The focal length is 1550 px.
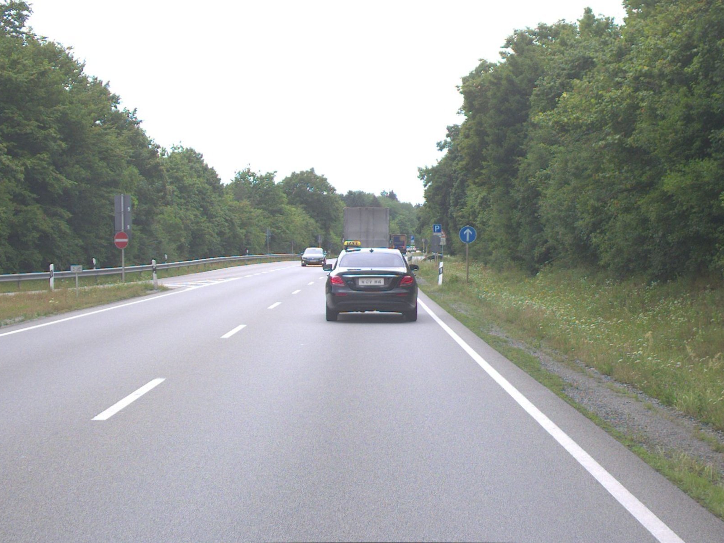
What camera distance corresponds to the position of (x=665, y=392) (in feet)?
53.2

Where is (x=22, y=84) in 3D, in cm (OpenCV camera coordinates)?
(-1595, -874, 7310)

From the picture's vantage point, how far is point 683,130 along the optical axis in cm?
2867

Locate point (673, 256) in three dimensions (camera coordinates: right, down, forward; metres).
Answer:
(6.84, -0.32, 33.95)

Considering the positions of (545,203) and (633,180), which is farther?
(545,203)

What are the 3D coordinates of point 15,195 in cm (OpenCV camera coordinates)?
(-1539, -335, 6901)

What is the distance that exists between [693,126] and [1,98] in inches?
1942

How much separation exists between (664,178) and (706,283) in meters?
2.63

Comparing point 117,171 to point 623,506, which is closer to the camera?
point 623,506

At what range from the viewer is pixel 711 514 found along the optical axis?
8.91 m

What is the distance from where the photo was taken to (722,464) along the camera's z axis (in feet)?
37.1

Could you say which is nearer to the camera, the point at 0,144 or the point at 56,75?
the point at 0,144

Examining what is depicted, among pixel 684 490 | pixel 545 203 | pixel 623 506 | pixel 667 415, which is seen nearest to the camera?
pixel 623 506

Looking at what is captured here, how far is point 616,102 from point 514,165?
2697 cm

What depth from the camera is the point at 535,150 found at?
5973 cm

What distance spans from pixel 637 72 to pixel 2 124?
4383 cm

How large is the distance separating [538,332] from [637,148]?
23.5 feet

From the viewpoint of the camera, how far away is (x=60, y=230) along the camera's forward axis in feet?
236

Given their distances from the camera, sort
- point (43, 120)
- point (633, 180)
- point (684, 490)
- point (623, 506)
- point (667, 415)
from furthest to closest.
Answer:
point (43, 120) > point (633, 180) > point (667, 415) > point (684, 490) > point (623, 506)

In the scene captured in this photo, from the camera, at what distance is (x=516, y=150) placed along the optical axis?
60.3m

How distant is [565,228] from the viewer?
50.7 metres

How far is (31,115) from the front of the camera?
73480mm

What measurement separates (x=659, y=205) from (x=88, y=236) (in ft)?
166
